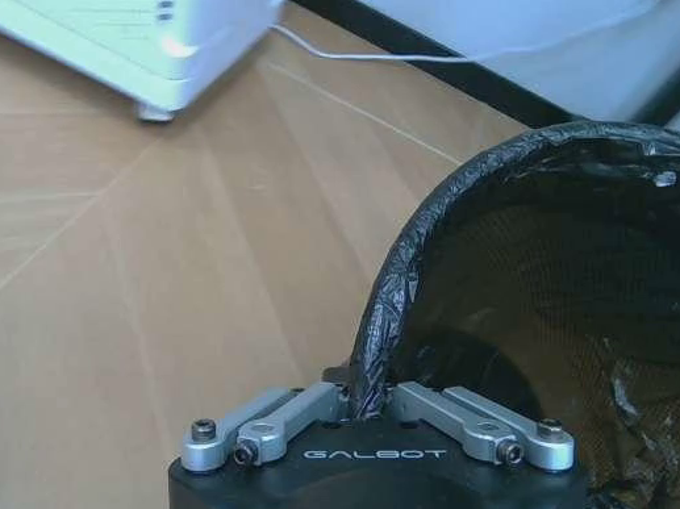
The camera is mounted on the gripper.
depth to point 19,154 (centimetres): 57.1
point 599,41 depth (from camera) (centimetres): 88.5
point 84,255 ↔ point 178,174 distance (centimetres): 16.2
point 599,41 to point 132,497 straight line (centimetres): 95.4
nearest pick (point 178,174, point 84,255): point 84,255
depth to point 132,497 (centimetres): 41.6
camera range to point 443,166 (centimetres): 84.6
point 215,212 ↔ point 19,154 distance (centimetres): 22.4
